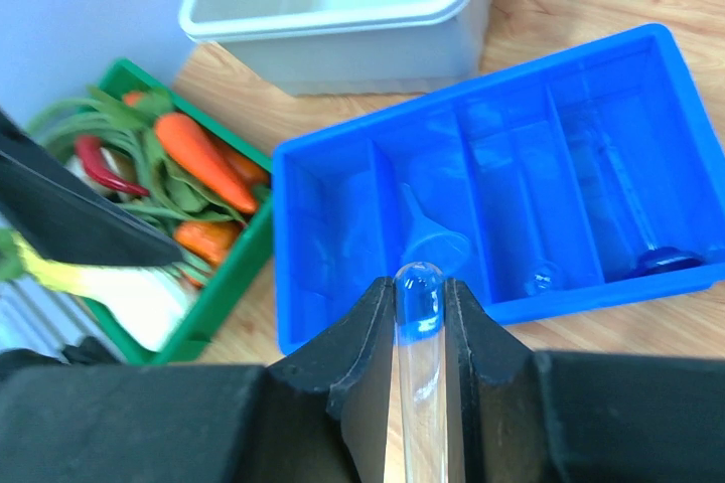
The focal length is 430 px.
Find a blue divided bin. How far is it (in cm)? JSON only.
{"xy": [548, 168], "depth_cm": 40.2}
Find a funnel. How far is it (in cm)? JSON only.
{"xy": [435, 246], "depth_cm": 41.3}
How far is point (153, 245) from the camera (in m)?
0.190
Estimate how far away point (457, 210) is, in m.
0.419
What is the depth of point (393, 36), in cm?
36.5
